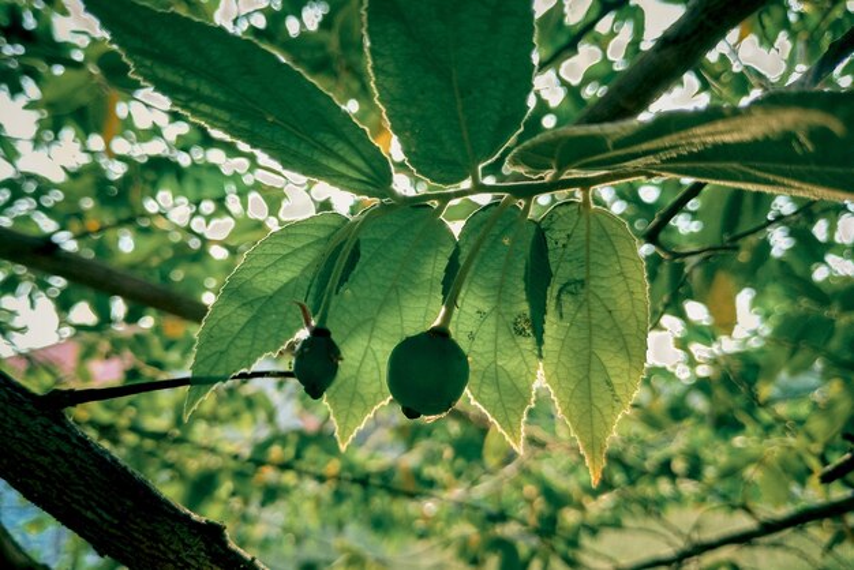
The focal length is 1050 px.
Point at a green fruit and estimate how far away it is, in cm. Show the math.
Location: (427, 372)
Edge pixels: (412, 419), (442, 329)
Size in the image = √((442 − 412)² + (419 − 329)²) = 95 px
Actual size ≈ 1.5 cm
Distance = focal length × actual size ÷ size in the image = 1050 × 1.5 ÷ 95 = 16.6 cm
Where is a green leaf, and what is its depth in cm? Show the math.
Location: (594, 322)
Edge pixels: (591, 210), (596, 480)
Size in the image = √((596 − 591)² + (480 − 210)²) = 270 px
Actual size ≈ 4.6 cm
Distance = focal length × actual size ÷ size in the image = 1050 × 4.6 ÷ 270 = 17.9 cm
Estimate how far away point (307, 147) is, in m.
0.171
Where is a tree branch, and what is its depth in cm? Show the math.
Location: (142, 389)
Edge pixels: (41, 400), (292, 372)
Size in the image = √((292 − 41)² + (400 − 372)²) = 253 px
Actual size ≈ 4.3 cm
Distance = focal length × actual size ÷ size in the image = 1050 × 4.3 ÷ 253 = 17.8 cm
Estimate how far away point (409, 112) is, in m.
0.163
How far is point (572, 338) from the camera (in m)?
0.183
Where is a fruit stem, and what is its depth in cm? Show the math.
Location: (468, 267)
Edge pixels: (435, 327), (505, 197)
Size in the image = √((505 − 435)² + (327 − 197)²) = 148 px
Actual size ≈ 2.5 cm
Distance = focal length × actual size ÷ size in the image = 1050 × 2.5 ÷ 148 = 17.7 cm
